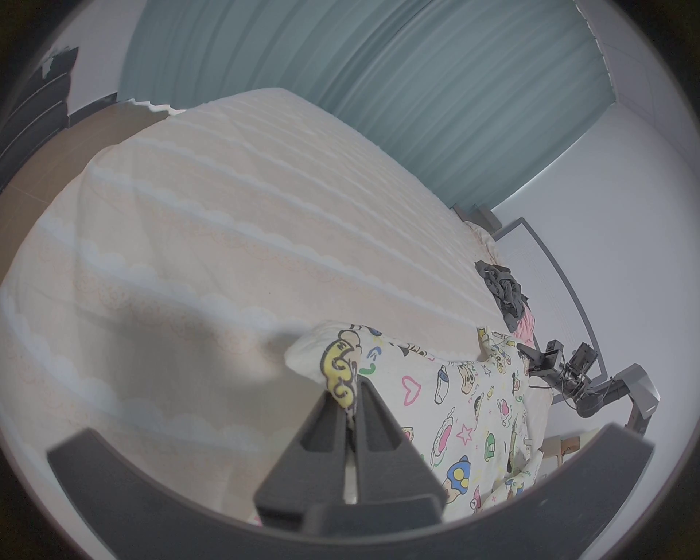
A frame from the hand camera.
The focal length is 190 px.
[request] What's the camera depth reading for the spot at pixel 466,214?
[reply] 1666 millimeters
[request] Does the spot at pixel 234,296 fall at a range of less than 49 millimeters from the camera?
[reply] no
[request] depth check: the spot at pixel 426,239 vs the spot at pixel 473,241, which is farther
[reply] the spot at pixel 473,241
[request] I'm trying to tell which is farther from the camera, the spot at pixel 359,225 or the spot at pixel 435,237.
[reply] the spot at pixel 435,237
